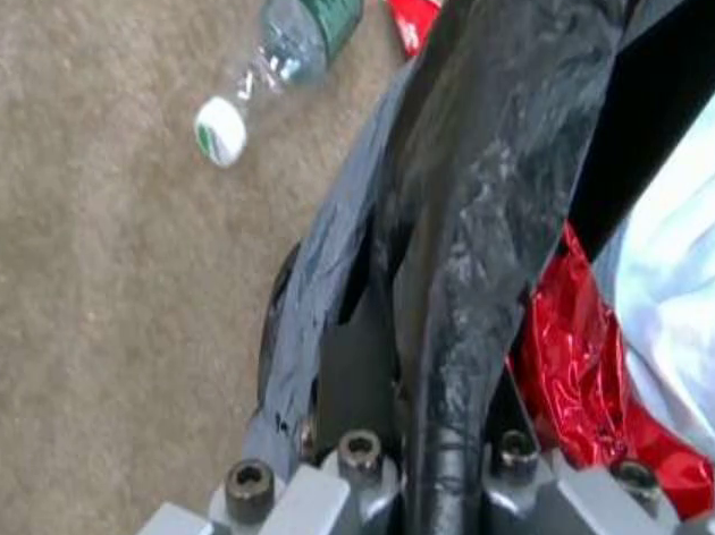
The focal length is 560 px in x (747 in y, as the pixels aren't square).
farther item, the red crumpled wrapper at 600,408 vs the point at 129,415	the point at 129,415
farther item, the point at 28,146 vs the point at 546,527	the point at 28,146
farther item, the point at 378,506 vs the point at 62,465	the point at 62,465
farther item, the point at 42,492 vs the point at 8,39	the point at 8,39
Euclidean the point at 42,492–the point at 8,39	22 cm
